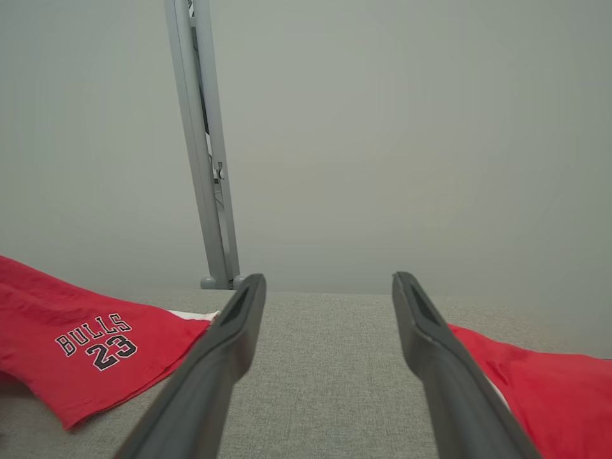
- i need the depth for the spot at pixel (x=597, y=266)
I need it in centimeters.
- Maybe 59.1 cm.
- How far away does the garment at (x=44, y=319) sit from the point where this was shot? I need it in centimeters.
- The garment at (x=44, y=319) sits about 28.6 cm away.
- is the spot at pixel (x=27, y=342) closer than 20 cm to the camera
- no
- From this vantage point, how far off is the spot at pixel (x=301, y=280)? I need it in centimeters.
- About 70.7 cm from the camera.
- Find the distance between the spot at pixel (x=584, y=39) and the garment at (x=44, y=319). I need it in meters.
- Roughly 0.808 m in a straight line.
